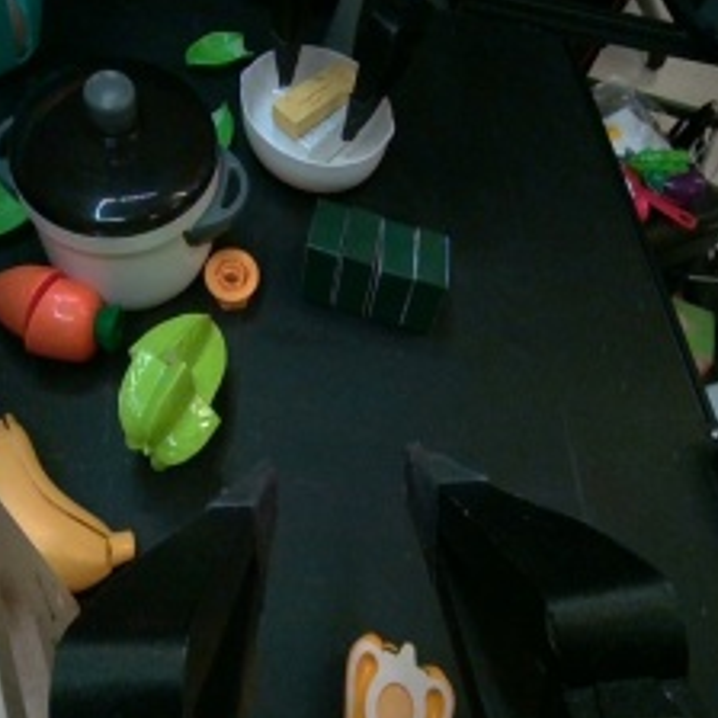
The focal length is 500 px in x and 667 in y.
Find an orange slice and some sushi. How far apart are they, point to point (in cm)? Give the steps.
Orange slice: pixel (235, 280), depth ≈ 34.0 cm
Sushi: pixel (312, 100), depth ≈ 39.6 cm
Gap in the image plane ≈ 12.7 cm
Depth gap = 39.6 − 34.0 = 5.6 cm
Straight-line distance = √(gap in the image plane² + depth gap²) = √(12.7² + 5.6²) = 13.9 cm
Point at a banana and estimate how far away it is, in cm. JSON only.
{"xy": [43, 514], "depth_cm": 23.9}
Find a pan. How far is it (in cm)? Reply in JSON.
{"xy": [113, 184], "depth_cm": 27.5}
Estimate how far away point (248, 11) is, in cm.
49.5
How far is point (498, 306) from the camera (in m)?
0.38
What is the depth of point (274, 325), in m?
0.34
